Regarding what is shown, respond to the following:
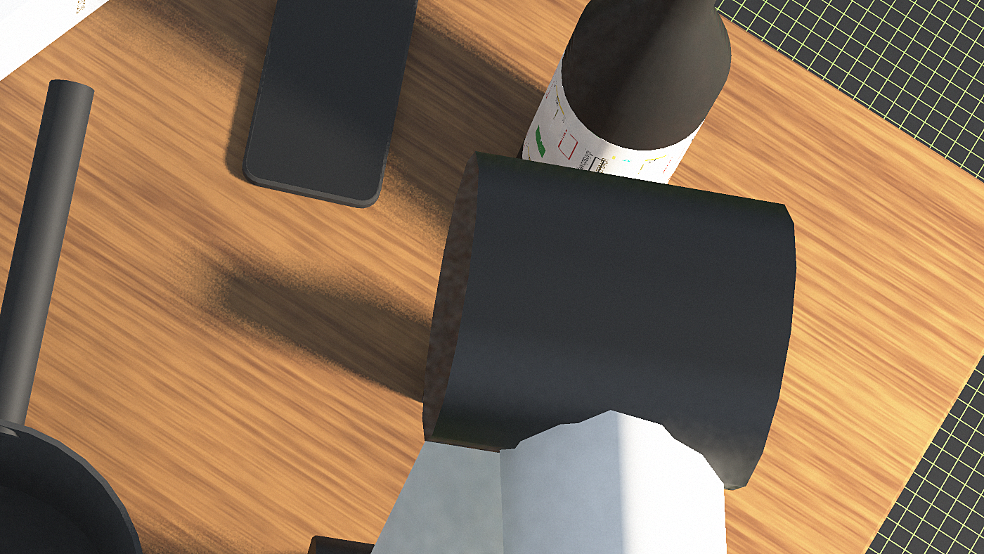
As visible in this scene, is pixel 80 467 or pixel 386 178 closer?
pixel 80 467

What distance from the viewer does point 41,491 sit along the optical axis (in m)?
1.58

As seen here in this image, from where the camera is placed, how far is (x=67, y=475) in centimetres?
153.4

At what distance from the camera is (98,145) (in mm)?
1664

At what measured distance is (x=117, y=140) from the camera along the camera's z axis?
166.6cm

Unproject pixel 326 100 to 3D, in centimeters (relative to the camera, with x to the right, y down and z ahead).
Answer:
(-8.7, -9.3, 168.4)

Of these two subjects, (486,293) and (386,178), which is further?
(386,178)

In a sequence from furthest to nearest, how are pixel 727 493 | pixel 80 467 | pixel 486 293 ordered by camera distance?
pixel 727 493, pixel 80 467, pixel 486 293

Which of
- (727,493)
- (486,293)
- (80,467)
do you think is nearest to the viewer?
(486,293)

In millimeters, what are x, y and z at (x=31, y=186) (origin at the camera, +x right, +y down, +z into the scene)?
(-220, -43, 1532)

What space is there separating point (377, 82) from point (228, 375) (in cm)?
17.9

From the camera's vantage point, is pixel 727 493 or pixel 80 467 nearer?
pixel 80 467

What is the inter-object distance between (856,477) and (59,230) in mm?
438

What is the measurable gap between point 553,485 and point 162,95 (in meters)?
0.70

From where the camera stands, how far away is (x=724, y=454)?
1.03 metres

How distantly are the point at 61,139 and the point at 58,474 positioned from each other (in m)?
0.16

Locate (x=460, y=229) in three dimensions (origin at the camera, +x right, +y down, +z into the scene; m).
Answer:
(-0.011, -0.016, 1.059)

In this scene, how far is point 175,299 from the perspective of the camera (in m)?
1.64

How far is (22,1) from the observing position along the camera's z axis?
1602 mm

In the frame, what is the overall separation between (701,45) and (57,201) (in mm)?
315

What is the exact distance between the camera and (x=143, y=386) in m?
1.62

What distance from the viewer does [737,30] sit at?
1.75 m

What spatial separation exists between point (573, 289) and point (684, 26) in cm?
47.3
